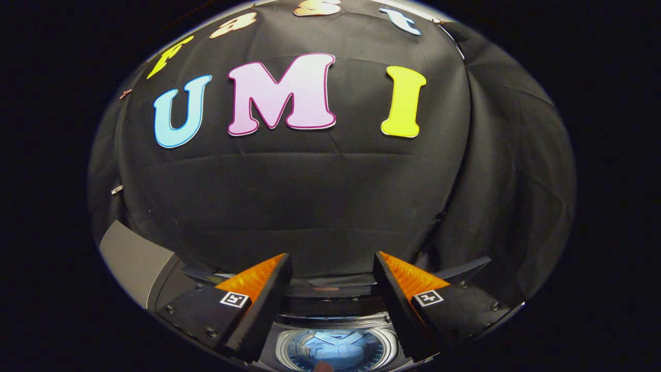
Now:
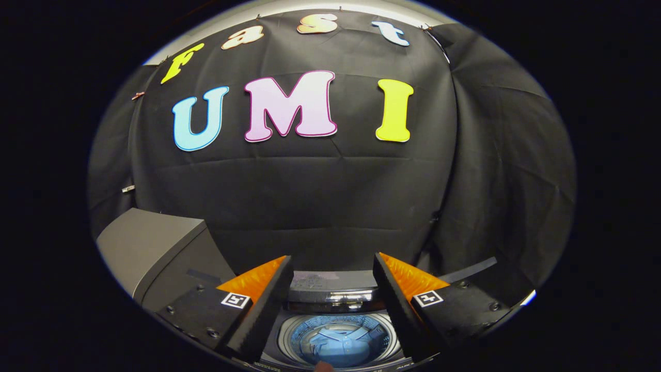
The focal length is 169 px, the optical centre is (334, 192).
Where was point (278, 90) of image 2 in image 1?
[267, 76]
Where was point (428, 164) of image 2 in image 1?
[436, 163]
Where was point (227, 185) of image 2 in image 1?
[211, 184]
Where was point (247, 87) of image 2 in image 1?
[231, 73]
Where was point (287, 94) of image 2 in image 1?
[277, 80]
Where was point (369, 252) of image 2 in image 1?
[367, 254]
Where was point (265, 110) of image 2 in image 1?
[251, 99]
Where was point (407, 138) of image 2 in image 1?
[415, 134]
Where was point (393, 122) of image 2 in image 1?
[402, 114]
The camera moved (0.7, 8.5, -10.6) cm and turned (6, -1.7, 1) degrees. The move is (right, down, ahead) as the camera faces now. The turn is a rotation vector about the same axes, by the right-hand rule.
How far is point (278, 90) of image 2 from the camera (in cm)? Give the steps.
Same point in image 1: (267, 76)
Lens distortion: too large to triangulate
Depth by eye ≈ 66.9 cm
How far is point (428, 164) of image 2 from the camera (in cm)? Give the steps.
Same point in image 1: (436, 163)
Lens distortion: too large to triangulate
Depth by eye ≈ 86.7 cm
